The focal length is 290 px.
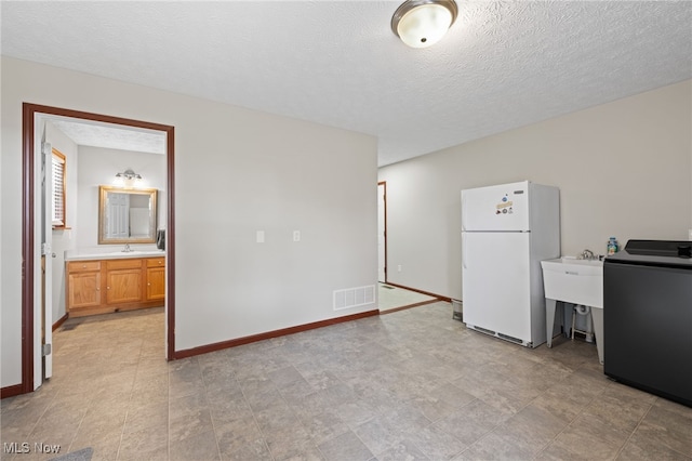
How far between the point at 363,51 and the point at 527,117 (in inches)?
92.0

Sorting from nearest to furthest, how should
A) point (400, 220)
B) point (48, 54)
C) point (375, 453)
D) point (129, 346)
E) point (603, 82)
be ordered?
point (375, 453) < point (48, 54) < point (603, 82) < point (129, 346) < point (400, 220)

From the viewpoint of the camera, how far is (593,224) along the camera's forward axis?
309 centimetres

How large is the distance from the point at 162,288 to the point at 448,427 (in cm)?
433

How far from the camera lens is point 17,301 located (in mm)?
2162

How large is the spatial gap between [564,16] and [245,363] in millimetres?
3485

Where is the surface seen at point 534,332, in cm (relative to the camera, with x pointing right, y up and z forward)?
(193, -104, 293)

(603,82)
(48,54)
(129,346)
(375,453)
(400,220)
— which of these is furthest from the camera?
(400,220)

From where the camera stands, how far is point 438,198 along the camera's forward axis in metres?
4.78

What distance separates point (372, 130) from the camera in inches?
149

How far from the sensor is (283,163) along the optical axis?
10.8ft

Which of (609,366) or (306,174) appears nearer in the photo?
(609,366)

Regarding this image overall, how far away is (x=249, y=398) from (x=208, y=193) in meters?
1.90

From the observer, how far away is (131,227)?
15.3ft

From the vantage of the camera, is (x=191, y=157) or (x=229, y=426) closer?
(x=229, y=426)

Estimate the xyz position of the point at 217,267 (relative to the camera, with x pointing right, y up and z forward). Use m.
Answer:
(-1.30, -0.38, 2.92)

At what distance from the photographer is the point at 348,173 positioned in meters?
3.82

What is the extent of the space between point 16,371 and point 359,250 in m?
3.28

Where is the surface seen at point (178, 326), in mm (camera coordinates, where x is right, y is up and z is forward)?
(-1588, -910, 2727)

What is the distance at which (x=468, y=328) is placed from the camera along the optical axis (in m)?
3.47

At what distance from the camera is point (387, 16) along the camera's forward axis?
1.74 m

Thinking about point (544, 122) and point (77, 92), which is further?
point (544, 122)

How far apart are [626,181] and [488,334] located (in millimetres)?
2093
